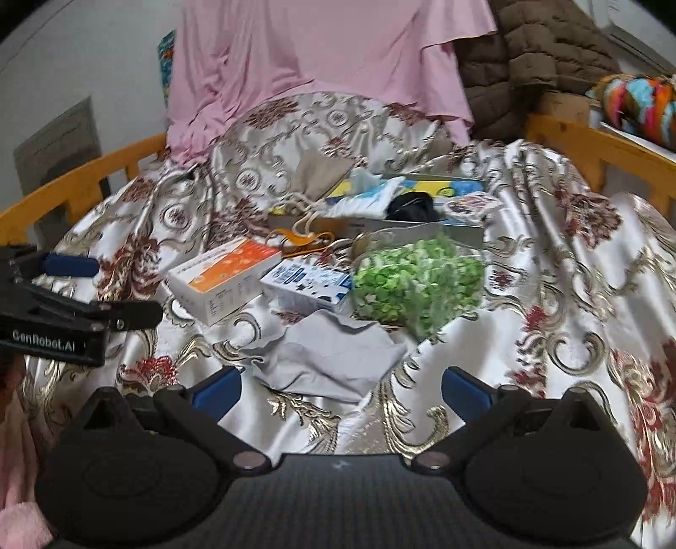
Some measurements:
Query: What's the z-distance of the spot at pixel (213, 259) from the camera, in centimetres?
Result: 35.5 centimetres.
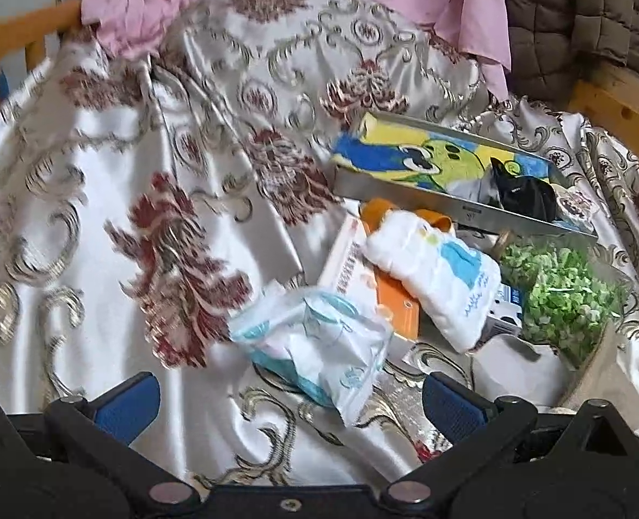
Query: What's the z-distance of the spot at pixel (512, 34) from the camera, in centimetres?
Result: 77.1 centimetres.
